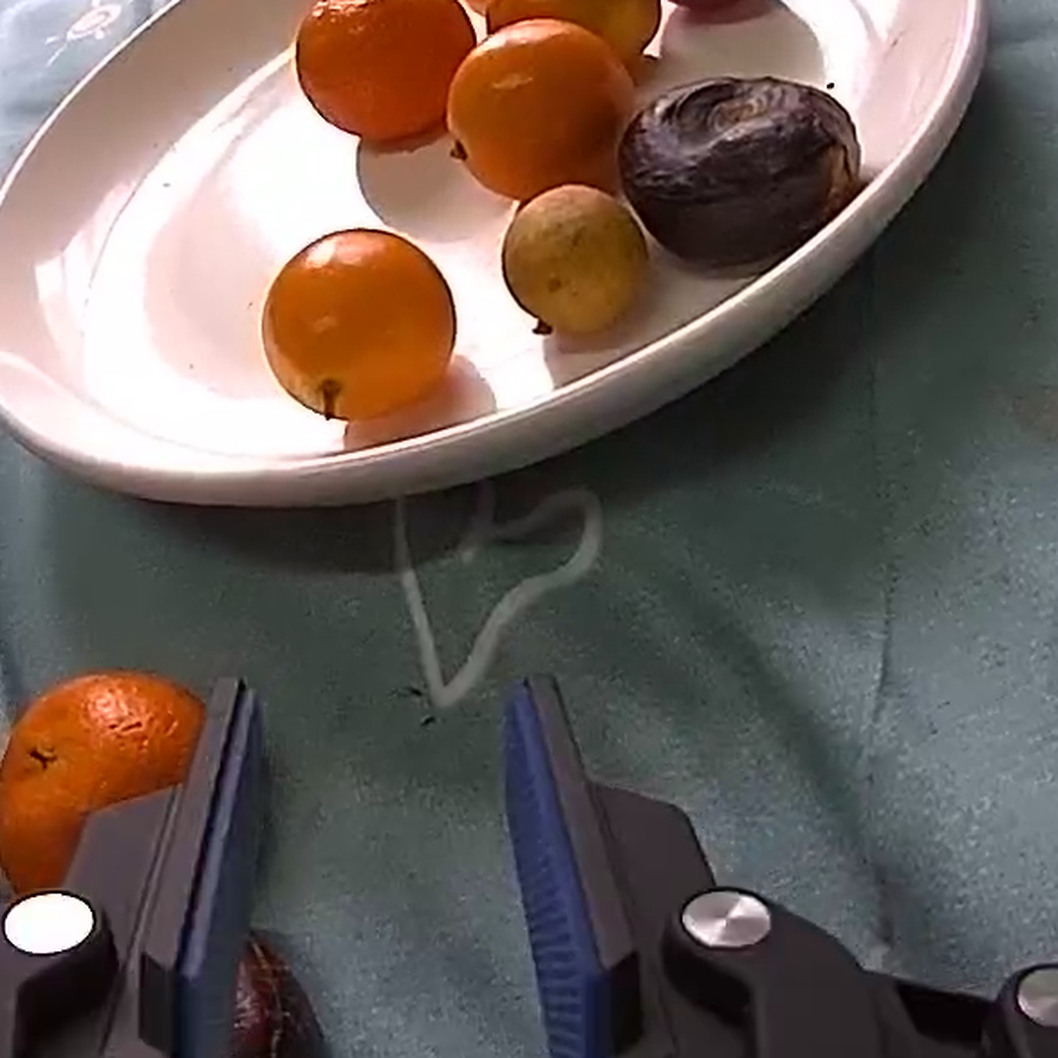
Which way must the camera pan, right or left, for the white plate at (132,244) to leave the frame without ever passing the middle? Answer: right
Which statement about distance from the camera is false: the large orange at (102,741) is nearer or the smoother orange at (383,49) is nearer? Answer: the smoother orange is nearer
Which border of the frame, right or left, lies furthest from the white plate at (132,244)? Answer: right
If rows were numbered upward starting from the bottom edge, which of the smoother orange at (383,49) or the large orange at (102,741) would be in a higher-numbered row? Answer: the smoother orange
If the small yellow fruit at (573,260) slid into the large orange at (102,741), which way would the large orange at (102,741) get knocked from the camera's view, right or left? Answer: left
